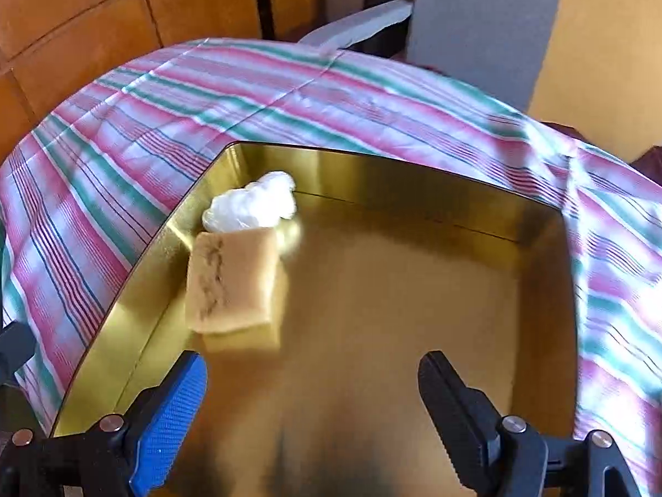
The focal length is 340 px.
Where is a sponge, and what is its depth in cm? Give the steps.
Pixel: (231, 267)
Edge pixels: (231, 232), (231, 330)
Size in the image = 330 − 232 = 98 px
Physical size ≈ 6.6 cm
Depth = focal length × physical size ÷ size in the image = 340 × 6.6 ÷ 98 = 22.9 cm
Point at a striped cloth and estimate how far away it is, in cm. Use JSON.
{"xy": [97, 145], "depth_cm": 38.3}
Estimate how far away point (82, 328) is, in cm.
23.7
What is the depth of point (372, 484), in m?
0.166
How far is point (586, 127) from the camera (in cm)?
57.5
